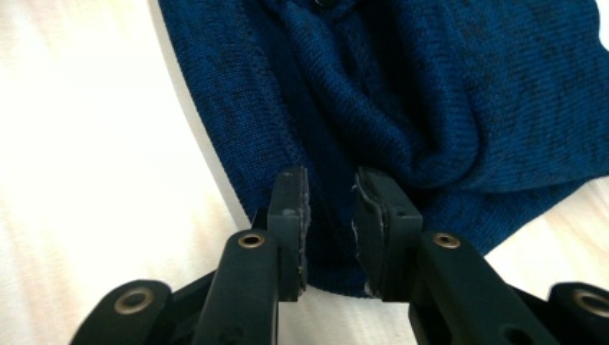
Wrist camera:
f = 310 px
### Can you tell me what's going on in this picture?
A black two-fingered gripper is positioned over a crumpled dark blue knitted cloth lying on a pale wood-look surface.

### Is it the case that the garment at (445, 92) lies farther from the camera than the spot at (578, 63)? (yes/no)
no

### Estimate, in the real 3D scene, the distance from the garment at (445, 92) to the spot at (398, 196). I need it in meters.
0.03

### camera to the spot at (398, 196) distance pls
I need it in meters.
0.08

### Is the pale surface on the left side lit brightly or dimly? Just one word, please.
Brightly

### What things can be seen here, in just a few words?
Blue knitted fabric, black gripper, pale surface

